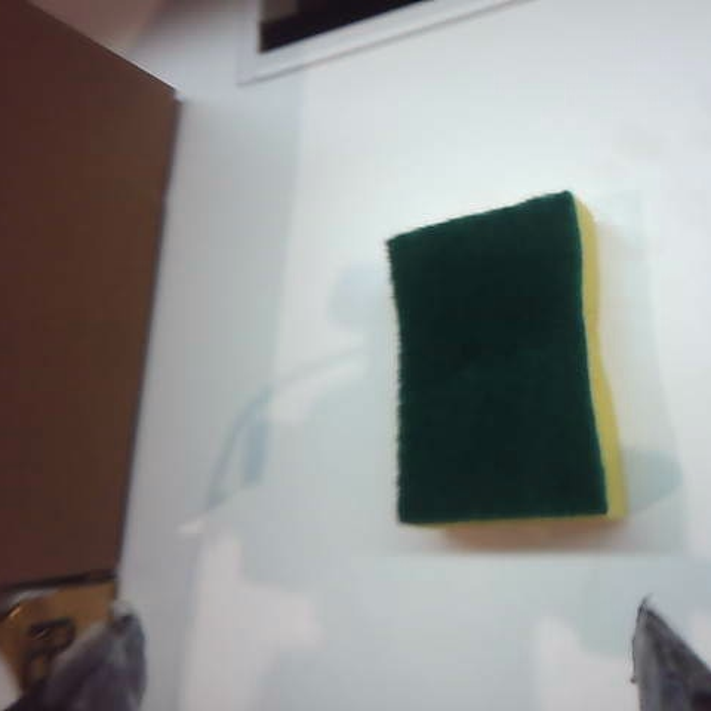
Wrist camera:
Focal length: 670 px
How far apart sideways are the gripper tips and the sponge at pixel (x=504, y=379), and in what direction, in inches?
0.9 inches right

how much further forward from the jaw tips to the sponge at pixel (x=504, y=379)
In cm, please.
11.8 centimetres

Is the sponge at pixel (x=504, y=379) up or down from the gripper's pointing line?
down

